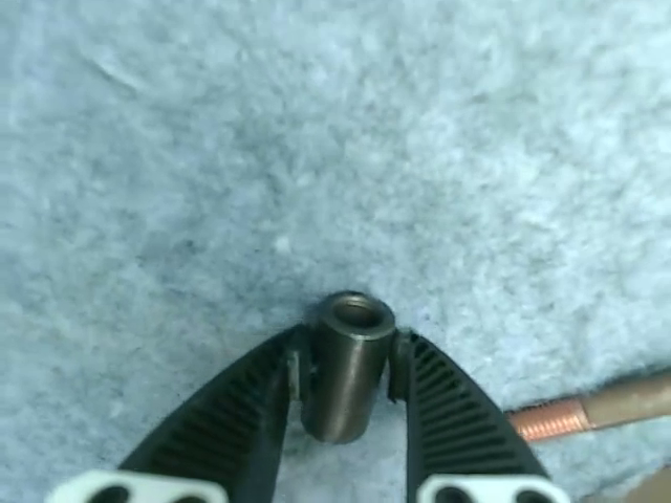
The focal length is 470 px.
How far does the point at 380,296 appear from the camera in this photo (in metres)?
0.113

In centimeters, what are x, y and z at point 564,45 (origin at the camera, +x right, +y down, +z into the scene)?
(3.9, -3.7, 8.5)

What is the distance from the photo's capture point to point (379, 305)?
4.45 inches

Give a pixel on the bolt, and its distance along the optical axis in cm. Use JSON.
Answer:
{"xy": [586, 412], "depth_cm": 12.0}

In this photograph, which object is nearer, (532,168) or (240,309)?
(532,168)

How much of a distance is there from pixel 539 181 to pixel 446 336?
0.044m

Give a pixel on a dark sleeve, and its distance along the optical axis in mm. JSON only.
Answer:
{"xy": [346, 384], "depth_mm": 109}

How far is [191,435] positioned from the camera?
0.084 m

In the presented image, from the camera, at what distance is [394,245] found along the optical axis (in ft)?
0.349

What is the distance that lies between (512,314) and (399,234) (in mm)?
35

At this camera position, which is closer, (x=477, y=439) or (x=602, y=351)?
(x=477, y=439)

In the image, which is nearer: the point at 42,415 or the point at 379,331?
the point at 379,331

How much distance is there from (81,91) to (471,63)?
7.5cm

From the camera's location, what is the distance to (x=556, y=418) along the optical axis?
0.402 feet

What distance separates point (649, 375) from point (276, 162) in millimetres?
104

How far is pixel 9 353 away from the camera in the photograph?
128mm

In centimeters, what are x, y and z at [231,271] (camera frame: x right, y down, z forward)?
(-2.8, 0.5, 11.2)

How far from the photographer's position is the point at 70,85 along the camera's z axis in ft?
0.303

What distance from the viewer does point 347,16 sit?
8.4cm
